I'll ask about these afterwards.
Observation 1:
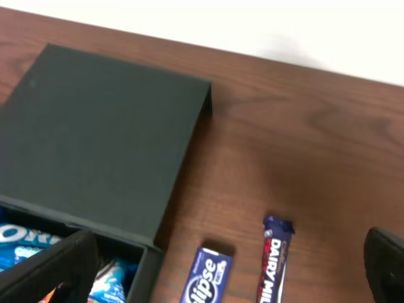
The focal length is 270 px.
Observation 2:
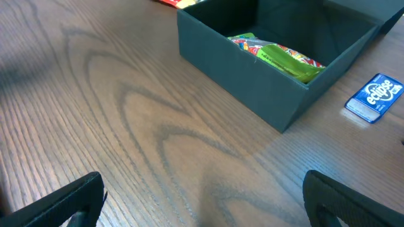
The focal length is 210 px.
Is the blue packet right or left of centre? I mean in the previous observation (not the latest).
Left
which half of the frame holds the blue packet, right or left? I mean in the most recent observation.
Right
